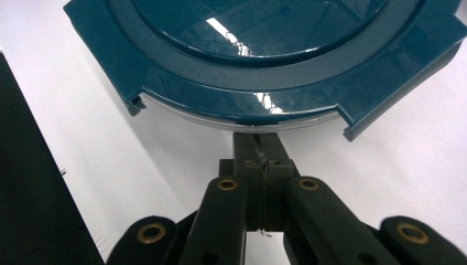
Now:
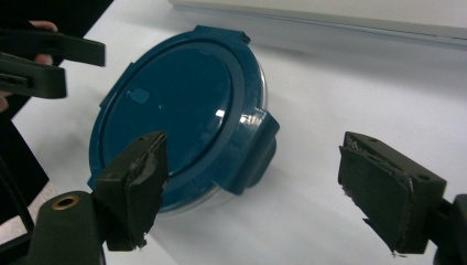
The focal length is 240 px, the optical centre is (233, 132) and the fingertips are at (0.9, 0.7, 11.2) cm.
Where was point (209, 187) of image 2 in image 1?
[323, 111]
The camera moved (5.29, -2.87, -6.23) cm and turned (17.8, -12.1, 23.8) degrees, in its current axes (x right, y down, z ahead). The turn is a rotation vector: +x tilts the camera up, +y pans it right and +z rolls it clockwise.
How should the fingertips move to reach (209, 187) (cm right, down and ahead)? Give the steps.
Match in image 1: (323, 111)
Lens distortion: small
Without the rotation = (323, 111) rotated by (-17.8, 12.1, -23.8) degrees = (383, 136)
Parallax in x = 383 − 209 = 174 px
Pixels from centre = 383 − 233 = 150 px
Depth = (focal length × move right − pixels from centre × move ahead) / parallax = (240 × 5.29 − 150 × (-6.23)) / 174 = (1269.6 − (-934.5)) / 174 = 2204.1 / 174 = 12.7 cm
Right of the camera = (x − centre x) × depth / focal length = (209 − 233) × 12.7 / 240 = -1.3 cm
Down from the camera = (y − centre y) × depth / focal length = (187 − 132) × 12.7 / 240 = 2.9 cm
Offset = (right, down, depth) − fingertips = (-1.3, 2.9, 12.7) − (0.9, 0.7, 11.2) = (-2.2, 2.2, 1.5) cm
Would the fingertips close on that exact spot? no
